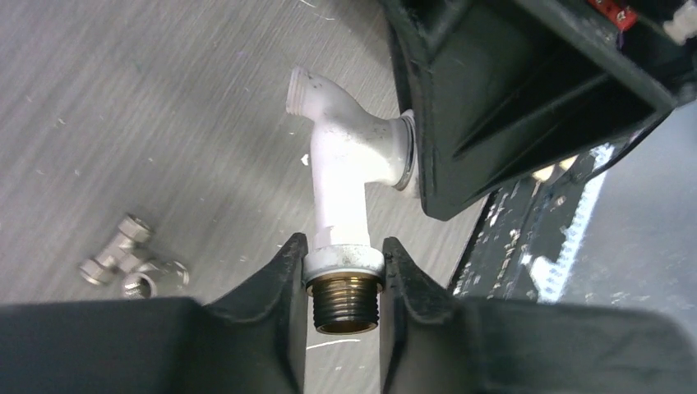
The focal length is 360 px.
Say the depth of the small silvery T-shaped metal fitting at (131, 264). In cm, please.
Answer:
26.3 cm
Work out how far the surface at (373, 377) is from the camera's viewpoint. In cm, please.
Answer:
34.1 cm
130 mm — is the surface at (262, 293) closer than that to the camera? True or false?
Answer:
True
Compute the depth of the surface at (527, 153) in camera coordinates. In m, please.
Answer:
0.116 m
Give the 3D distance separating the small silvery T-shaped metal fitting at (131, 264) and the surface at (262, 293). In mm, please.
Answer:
230 mm
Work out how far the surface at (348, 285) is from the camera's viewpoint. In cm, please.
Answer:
11.0 cm
